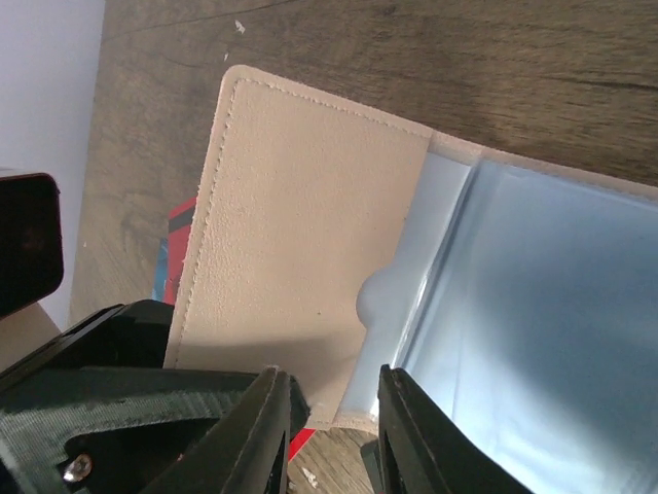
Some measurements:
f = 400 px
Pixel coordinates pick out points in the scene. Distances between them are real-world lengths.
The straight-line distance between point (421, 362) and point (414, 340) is 8 mm.
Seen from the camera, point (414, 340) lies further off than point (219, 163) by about 30 mm.
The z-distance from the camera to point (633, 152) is 94 mm.
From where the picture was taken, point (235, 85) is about 100 mm away.
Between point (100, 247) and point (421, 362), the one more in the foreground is point (421, 362).
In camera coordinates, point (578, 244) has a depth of 102 mm.
